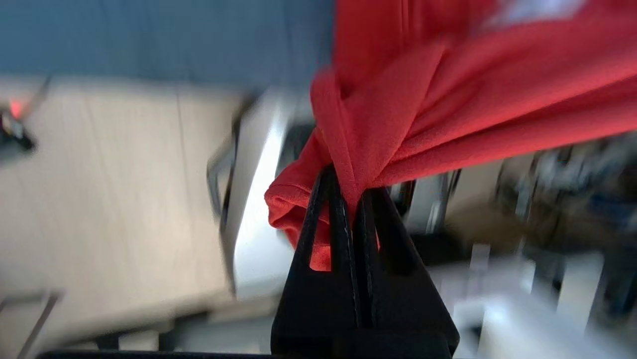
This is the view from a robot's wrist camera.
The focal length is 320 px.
camera to the point at (x=238, y=159) distance pls
It's about 25.7 inches away.
What's the depth to the point at (x=564, y=226)?
Roughly 51.2 inches.
The point at (x=65, y=135) is how far from the camera?
It's about 31.0 inches away.
does the point at (x=227, y=229) exceed 50 inches in distance from the camera
no
Distance of the point at (x=227, y=229) relative to the point at (x=238, y=159)?
approx 7.1 inches
The point at (x=168, y=190) vs the point at (x=322, y=54): is the first one nearer the camera?
no
Estimate the camera's range to the point at (x=21, y=67).
The camera is 8.7 inches from the point at (x=21, y=67).
